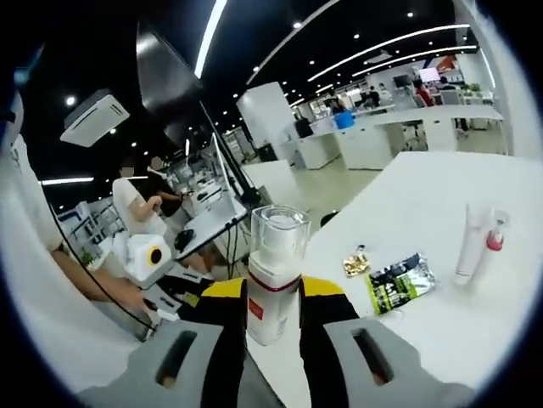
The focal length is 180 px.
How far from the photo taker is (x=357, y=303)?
0.297 m

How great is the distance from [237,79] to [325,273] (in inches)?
178.77

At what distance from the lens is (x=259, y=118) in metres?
4.406

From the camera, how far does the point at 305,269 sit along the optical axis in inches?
18.37

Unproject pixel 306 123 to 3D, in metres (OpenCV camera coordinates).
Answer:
(0.707, -1.609, 3.474)

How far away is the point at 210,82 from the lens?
3.171m

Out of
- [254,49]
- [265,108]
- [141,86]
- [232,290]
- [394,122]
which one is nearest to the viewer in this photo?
[232,290]

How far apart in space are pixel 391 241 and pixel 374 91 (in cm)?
634.7

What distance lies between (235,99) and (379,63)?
4.918 m

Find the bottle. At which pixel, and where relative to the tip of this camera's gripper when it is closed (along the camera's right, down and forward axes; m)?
(273, 272), offset (-0.011, -0.016, -0.035)

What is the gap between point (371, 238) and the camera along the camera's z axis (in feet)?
1.462

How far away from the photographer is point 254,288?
0.329ft

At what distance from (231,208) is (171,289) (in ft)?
1.263

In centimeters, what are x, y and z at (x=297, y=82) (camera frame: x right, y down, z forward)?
(77.3, -371.5, 476.2)

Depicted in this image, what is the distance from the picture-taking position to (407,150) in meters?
2.510

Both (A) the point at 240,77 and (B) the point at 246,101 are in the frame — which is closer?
(A) the point at 240,77

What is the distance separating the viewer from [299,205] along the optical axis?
228.8 centimetres
